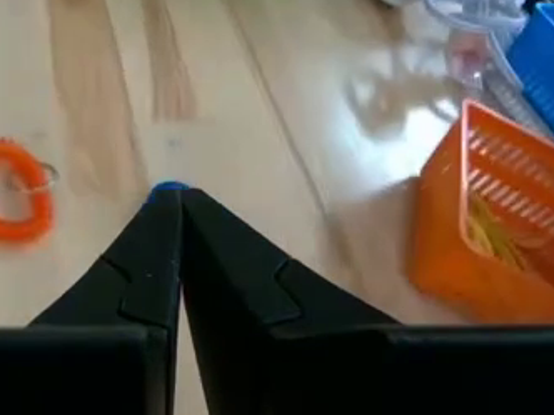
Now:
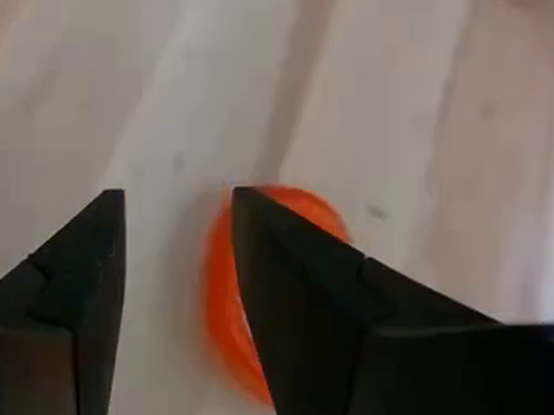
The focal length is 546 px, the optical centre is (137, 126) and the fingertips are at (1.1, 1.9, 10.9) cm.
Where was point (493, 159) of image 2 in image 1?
[90, 84]
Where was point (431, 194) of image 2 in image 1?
[65, 111]
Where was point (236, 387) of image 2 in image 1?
out of view
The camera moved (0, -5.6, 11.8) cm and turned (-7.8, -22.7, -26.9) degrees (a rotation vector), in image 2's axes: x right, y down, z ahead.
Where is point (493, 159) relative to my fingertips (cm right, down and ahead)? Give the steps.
In image 1: (90, 84)
Lens distortion: small
Without the rotation = (90, 84) rotated by (7.8, 22.7, 26.9) degrees = (351, 40)
Parallax in x = 351 - 493 = -142 px
Pixels from centre = 351 - 137 = 214 px
Depth = (focal length × move right - pixels from centre × move ahead) / parallax = (546 × 0 - 214 × 11.8) / (-142) = (0 - 2525.2) / (-142) = -2525.2 / (-142) = 17.8 cm
Right of the camera = (x - centre x) × depth / focal length = (493 - 137) × 17.8 / 546 = 11.6 cm
Down from the camera = (y - centre y) × depth / focal length = (159 - 126) × 17.8 / 546 = 1.1 cm
Offset = (right, down, depth) - fingertips = (11.6, 1.1, 17.8) - (1.1, 1.9, 10.9) = (10.5, -0.8, 6.9) cm
Between the fingers? no
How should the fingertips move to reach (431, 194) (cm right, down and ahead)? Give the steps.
In image 1: (65, 111)
Lens distortion: small
Without the rotation = (65, 111) rotated by (7.8, 22.7, 26.9) degrees = (312, 56)
Parallax in y = 56 - 194 = -138 px
Pixels from centre = 56 - 126 = -70 px
Depth = (focal length × move down - pixels from centre × move ahead) / parallax = (546 × (-5.6) - (-70) × 11.8) / (-138) = (-3057.6 - (-826)) / (-138) = -2231.6 / (-138) = 16.2 cm
Right of the camera = (x - centre x) × depth / focal length = (431 - 137) × 16.2 / 546 = 8.7 cm
Down from the camera = (y - centre y) × depth / focal length = (194 - 126) × 16.2 / 546 = 2.0 cm
Offset = (right, down, depth) - fingertips = (8.7, 2.0, 16.2) - (1.1, 1.9, 10.9) = (7.6, 0.1, 5.3) cm
Between the fingers? no
